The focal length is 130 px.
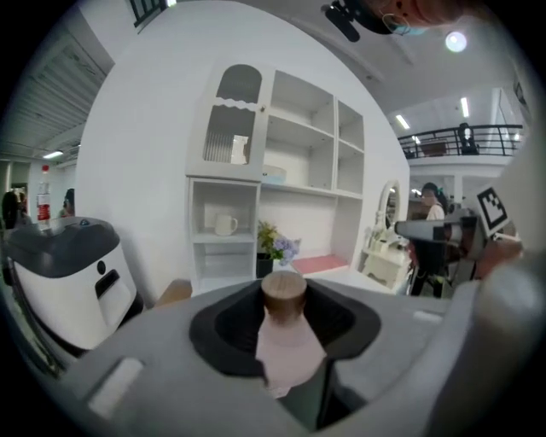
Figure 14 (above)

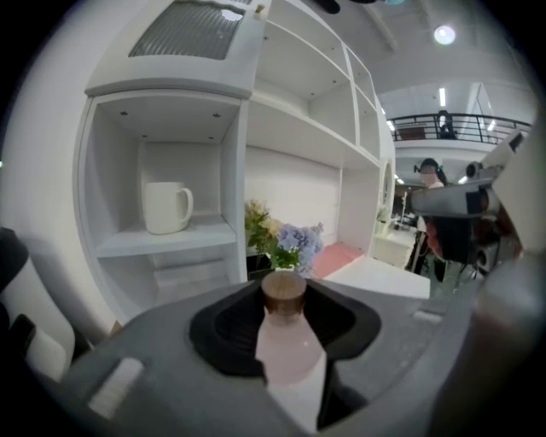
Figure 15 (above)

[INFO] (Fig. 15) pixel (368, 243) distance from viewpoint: 64.6 centimetres
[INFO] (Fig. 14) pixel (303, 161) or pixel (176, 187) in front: pixel (176, 187)
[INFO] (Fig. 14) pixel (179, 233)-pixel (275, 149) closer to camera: pixel (179, 233)
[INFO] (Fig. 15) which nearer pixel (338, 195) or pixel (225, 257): pixel (225, 257)
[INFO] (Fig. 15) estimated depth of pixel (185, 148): 32.2 centimetres
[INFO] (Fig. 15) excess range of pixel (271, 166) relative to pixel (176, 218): 30.2 centimetres
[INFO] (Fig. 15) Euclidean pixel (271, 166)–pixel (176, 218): 40.1 centimetres
